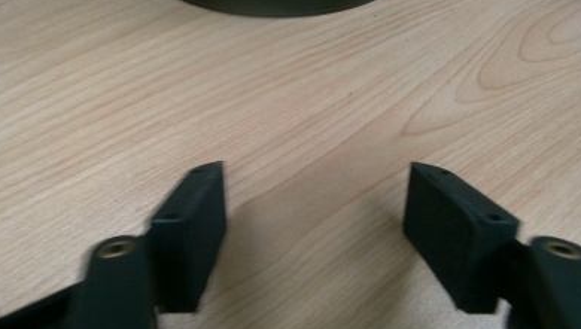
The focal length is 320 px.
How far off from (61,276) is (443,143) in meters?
0.141

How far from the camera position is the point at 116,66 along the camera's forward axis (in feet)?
0.476

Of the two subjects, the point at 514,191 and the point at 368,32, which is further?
the point at 368,32

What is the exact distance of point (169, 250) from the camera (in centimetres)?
6.7

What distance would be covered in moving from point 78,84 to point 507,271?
16.6cm

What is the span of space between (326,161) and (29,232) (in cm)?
10.5

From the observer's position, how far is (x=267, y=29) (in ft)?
0.523

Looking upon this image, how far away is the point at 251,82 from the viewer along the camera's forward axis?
0.463ft

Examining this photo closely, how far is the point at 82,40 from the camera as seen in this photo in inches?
6.03

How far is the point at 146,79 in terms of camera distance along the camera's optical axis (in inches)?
5.56

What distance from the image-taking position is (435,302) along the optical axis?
3.80 inches

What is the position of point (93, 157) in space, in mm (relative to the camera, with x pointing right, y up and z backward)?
(-75, 3, -121)

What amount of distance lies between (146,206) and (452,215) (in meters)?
0.095

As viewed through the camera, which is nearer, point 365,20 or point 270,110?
point 270,110

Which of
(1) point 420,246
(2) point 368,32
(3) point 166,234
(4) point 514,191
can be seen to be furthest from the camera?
(2) point 368,32

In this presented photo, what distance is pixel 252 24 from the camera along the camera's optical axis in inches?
6.35

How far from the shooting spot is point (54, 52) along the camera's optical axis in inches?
5.87

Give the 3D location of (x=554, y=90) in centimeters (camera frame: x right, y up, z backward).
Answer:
(11.4, 3.2, -14.1)

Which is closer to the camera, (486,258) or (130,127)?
(486,258)

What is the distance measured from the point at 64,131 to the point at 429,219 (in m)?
0.135

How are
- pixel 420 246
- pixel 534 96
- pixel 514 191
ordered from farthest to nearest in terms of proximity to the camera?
pixel 534 96, pixel 514 191, pixel 420 246

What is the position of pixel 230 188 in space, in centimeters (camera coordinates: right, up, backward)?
(-2.2, -0.9, -11.6)

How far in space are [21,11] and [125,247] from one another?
17.4 cm
